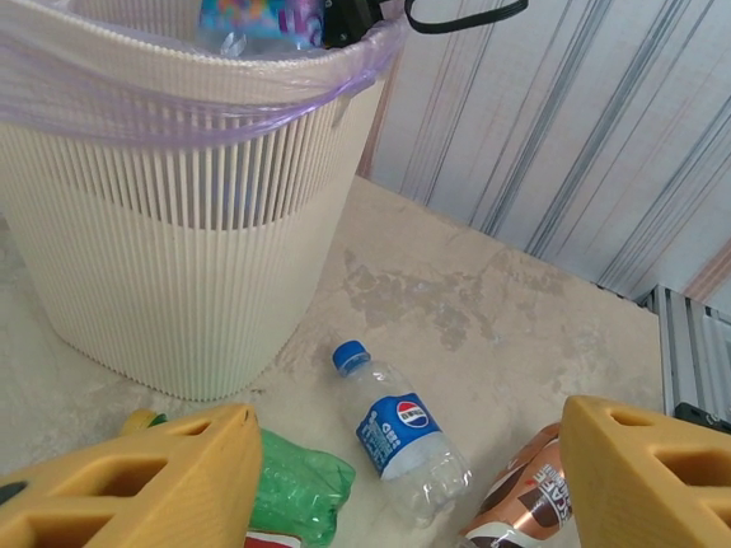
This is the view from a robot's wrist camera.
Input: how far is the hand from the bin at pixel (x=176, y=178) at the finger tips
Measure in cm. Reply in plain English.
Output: From the end effector fingertips to the bin at pixel (x=176, y=178) it is 20.1 centimetres.
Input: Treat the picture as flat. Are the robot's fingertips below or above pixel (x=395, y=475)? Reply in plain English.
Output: In the picture, the robot's fingertips are above pixel (x=395, y=475).
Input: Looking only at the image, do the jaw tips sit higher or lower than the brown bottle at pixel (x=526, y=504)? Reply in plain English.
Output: In the image, the jaw tips appear higher than the brown bottle at pixel (x=526, y=504).
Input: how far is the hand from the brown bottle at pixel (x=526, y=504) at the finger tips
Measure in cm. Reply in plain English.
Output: From the end effector fingertips to the brown bottle at pixel (x=526, y=504) it is 32.4 centimetres.
